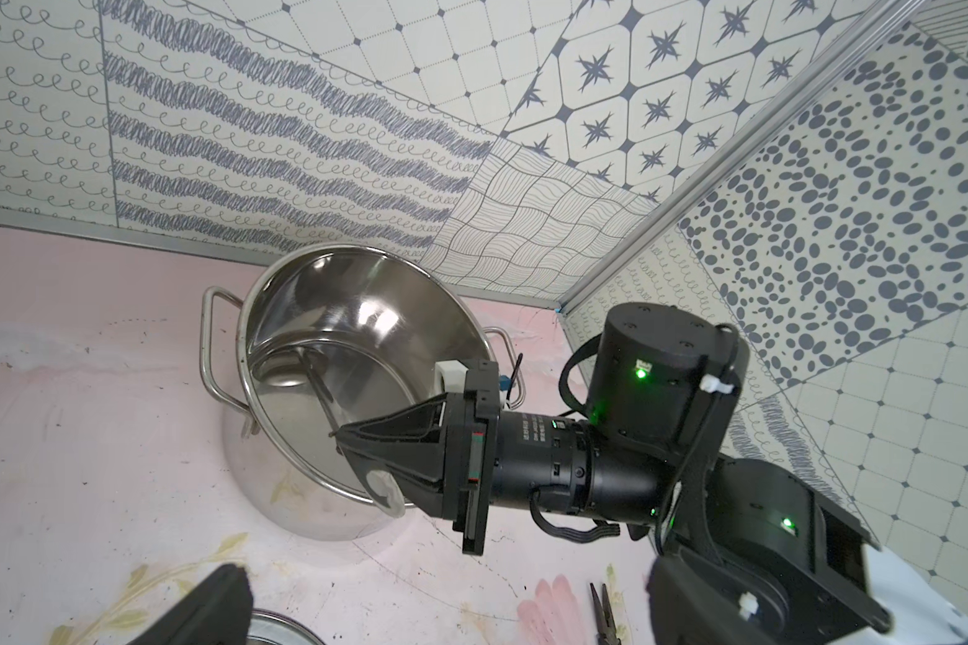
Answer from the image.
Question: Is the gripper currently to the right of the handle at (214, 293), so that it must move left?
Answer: Yes.

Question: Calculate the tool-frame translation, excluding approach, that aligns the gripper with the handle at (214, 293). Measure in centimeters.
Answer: Left by 18.9 centimeters, down by 2.6 centimeters.

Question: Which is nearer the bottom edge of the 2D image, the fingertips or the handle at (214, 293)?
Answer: The fingertips.

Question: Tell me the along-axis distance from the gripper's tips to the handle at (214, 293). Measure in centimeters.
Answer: 25.8 centimeters.

